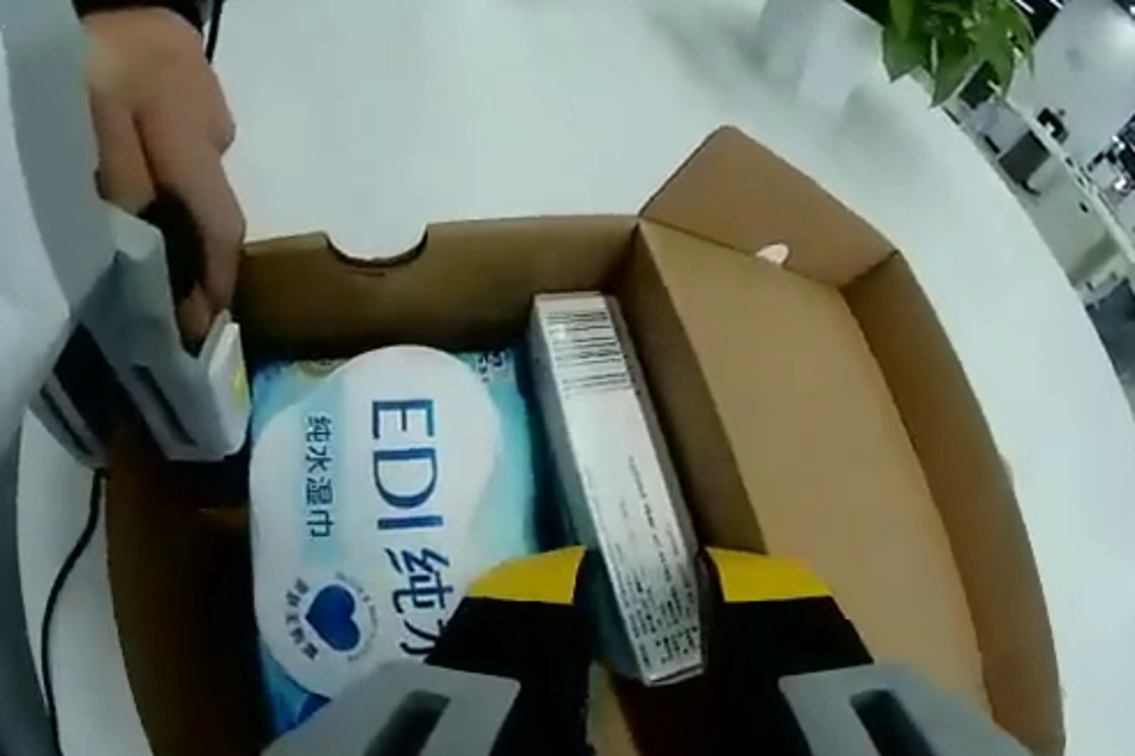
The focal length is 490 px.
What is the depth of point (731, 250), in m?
0.170
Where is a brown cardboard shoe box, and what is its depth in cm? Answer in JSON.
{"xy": [821, 421], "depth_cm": 14.9}
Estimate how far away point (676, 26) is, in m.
0.470
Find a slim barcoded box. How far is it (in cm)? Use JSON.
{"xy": [611, 461], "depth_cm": 12.5}
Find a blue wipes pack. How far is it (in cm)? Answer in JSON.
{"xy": [391, 456], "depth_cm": 11.1}
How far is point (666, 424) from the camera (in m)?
0.132
